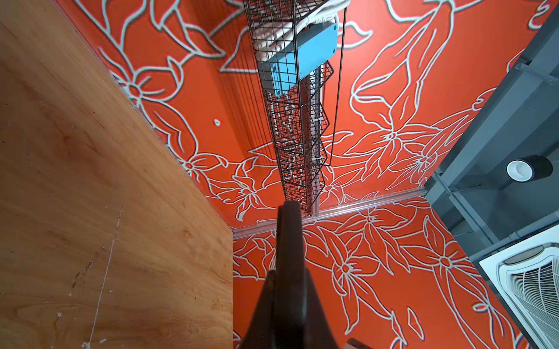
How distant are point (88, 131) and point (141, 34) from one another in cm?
18.2

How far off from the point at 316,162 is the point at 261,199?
0.293 m

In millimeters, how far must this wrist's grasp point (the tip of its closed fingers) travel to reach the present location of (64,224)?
298

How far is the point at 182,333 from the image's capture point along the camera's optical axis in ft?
1.336

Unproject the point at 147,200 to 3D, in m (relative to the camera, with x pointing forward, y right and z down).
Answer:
(0.384, -0.265, 0.058)

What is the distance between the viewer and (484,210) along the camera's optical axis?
7.579 feet

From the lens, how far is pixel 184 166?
587 millimetres

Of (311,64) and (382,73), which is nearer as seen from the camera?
(311,64)

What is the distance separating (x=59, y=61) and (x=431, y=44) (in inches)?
26.80

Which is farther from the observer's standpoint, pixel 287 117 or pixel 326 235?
pixel 326 235

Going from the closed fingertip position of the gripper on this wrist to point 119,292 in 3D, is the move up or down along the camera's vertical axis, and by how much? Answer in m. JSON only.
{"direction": "down", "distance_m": 0.120}

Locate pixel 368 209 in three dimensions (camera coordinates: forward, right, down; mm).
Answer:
(944, 411, 184)

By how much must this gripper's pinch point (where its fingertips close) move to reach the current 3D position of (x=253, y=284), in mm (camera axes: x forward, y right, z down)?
(718, -123, 402)

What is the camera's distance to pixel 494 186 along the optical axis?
2.454 m

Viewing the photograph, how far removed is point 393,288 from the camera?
74.3 centimetres

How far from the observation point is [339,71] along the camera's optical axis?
1.480 feet

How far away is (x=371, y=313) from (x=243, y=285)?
49.6cm

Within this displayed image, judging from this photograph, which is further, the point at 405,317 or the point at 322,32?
the point at 405,317

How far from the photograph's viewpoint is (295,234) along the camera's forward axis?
0.275ft

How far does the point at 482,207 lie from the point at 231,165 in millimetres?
3087

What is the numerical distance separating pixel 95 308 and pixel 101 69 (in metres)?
0.343

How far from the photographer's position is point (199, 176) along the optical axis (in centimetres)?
63.4

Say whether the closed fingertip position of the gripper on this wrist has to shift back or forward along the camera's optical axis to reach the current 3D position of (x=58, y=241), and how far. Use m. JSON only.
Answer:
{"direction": "forward", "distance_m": 0.131}

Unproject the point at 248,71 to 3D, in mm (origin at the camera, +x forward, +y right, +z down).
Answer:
(428, -74, -198)

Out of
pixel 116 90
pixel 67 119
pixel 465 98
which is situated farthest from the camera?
pixel 465 98

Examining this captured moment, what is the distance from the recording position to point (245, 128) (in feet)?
1.748

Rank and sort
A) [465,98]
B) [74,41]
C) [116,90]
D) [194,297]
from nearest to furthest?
[74,41]
[116,90]
[194,297]
[465,98]
